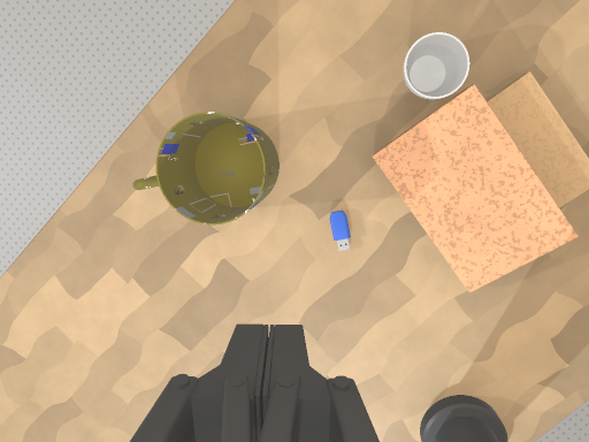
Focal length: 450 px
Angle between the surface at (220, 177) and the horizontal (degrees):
0
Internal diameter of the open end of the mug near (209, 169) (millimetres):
93
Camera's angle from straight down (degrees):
11
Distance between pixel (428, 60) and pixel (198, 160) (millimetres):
256
